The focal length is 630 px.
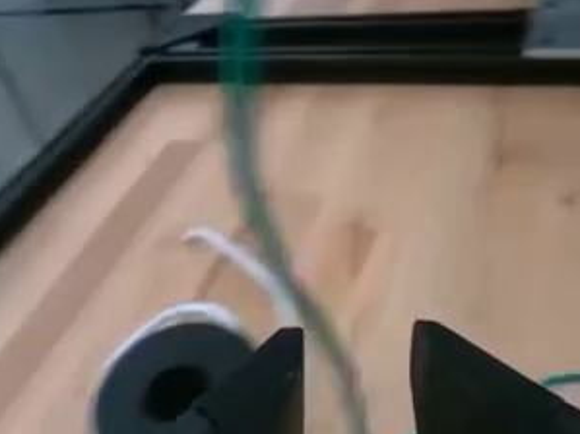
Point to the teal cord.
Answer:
[243,105]

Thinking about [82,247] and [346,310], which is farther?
[82,247]

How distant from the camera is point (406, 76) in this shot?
43.0 cm

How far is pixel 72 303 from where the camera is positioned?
0.330 m

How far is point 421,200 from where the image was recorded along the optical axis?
13.33 inches

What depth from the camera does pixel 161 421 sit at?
0.227 metres

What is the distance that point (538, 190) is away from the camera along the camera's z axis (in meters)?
0.326

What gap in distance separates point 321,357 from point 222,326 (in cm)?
4.9

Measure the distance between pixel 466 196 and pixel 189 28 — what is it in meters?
0.297

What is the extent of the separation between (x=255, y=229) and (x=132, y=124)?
0.168 meters

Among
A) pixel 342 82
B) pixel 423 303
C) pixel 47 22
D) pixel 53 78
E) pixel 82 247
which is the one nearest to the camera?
pixel 423 303

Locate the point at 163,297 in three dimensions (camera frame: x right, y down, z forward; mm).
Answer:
(-64, 41, 320)

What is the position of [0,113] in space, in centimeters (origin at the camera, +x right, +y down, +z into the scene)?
(-102.6, -36.7, 227.0)

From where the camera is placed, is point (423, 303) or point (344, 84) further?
point (344, 84)

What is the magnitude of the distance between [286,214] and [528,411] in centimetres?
28.5

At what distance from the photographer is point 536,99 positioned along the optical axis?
0.390 m

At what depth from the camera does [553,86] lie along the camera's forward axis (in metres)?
0.398

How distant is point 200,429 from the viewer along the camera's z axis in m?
0.066
